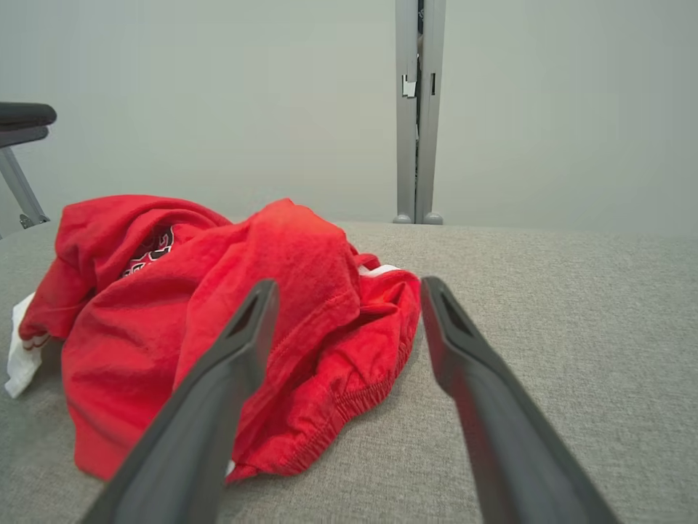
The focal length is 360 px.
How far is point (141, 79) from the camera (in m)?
0.64
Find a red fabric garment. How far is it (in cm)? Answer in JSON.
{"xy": [157, 270], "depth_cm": 18.7}
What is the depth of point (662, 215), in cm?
51.5
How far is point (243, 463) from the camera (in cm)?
16.4
